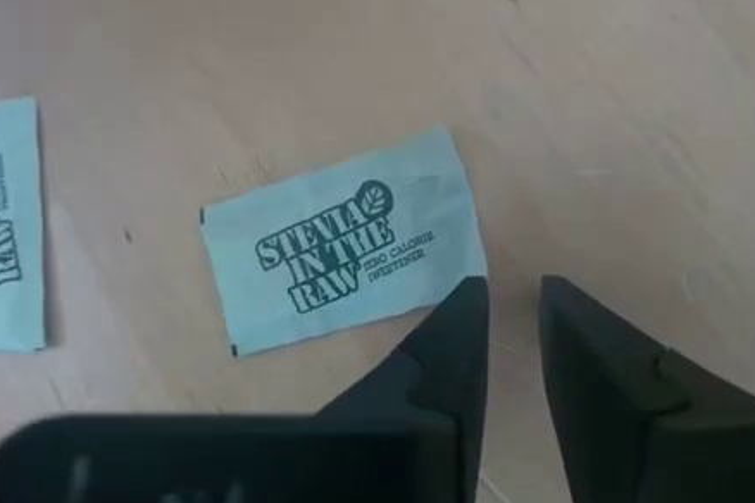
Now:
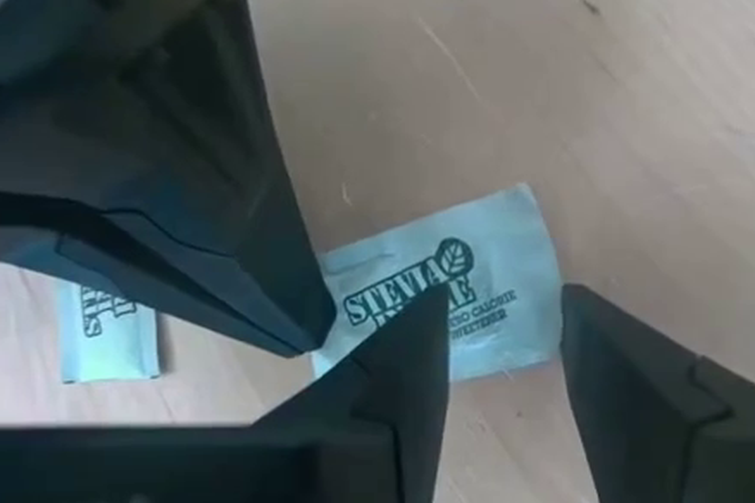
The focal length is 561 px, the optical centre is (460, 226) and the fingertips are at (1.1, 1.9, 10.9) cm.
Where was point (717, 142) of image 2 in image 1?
[617, 124]
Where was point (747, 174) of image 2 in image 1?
[642, 157]
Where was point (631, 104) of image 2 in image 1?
[540, 83]
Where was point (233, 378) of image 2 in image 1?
[129, 350]
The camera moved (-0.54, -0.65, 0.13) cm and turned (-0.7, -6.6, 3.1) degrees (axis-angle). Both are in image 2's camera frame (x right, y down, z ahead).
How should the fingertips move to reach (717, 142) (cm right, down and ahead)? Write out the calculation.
Match in image 1: (617, 124)
Lens distortion: small
Without the rotation = (617, 124) rotated by (0.7, 6.6, -3.1) degrees = (683, 102)
Shift in y = 102 - 142 = -40 px
Pixels from centre = 102 - 226 = -124 px
Depth = (focal length * move down - pixels from centre * move ahead) / shift = (561 * (-0.65) - (-124) * 0.13) / (-40) = (-364.65 - (-16.12)) / (-40) = -348.53 / (-40) = 8.7 cm
Right of the camera = (x - centre x) * depth / focal length = (717 - 460) * 8.7 / 561 = 4.0 cm
Down from the camera = (y - centre y) * depth / focal length = (142 - 226) * 8.7 / 561 = -1.3 cm
From the fingertips = (right, down, depth) - fingertips = (4.0, -1.3, 8.7) - (1.1, 1.9, 10.9) = (2.9, -3.2, -2.2) cm
Is that point where the fingertips would close? no
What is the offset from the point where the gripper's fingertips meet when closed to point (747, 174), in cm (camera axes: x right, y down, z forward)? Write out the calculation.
Match in image 1: (642, 157)
Lens distortion: small
Without the rotation = (642, 157) rotated by (0.7, 6.6, -3.1) degrees = (712, 135)
Shift in y = 135 - 174 = -39 px
Pixels from centre = 135 - 226 = -91 px
Depth = (focal length * move down - pixels from centre * move ahead) / shift = (561 * (-0.65) - (-91) * 0.13) / (-39) = (-364.65 - (-11.83)) / (-39) = -352.82 / (-39) = 9.0 cm
Right of the camera = (x - centre x) * depth / focal length = (747 - 460) * 9.0 / 561 = 4.6 cm
Down from the camera = (y - centre y) * depth / focal length = (174 - 226) * 9.0 / 561 = -0.8 cm
From the fingertips = (right, down, depth) - fingertips = (4.6, -0.8, 9.0) - (1.1, 1.9, 10.9) = (3.5, -2.7, -1.9) cm
Is that point where the fingertips would close? no
